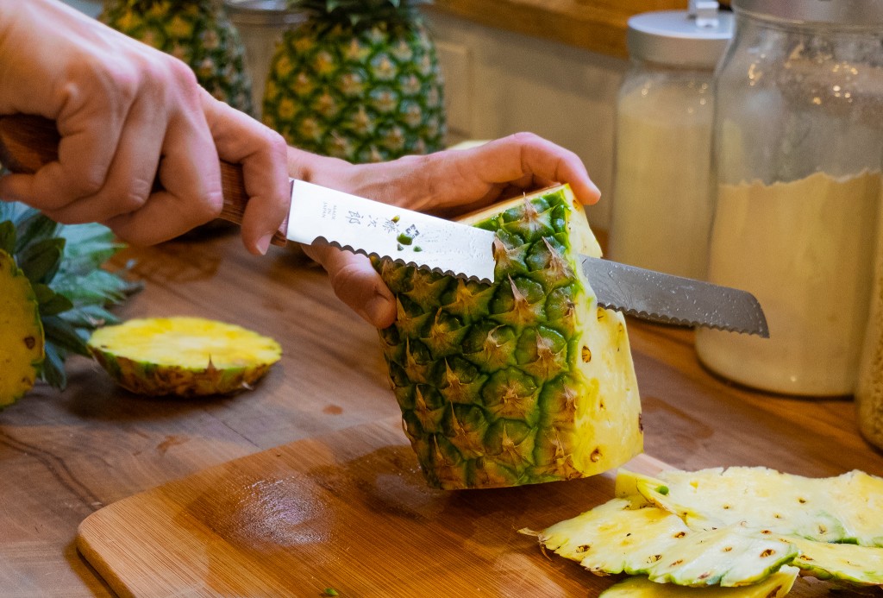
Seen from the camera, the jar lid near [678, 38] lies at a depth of 1144 mm.
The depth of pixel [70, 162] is 795 mm.
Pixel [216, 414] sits 1066 mm from the camera.
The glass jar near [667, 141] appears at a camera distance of 1186 mm.
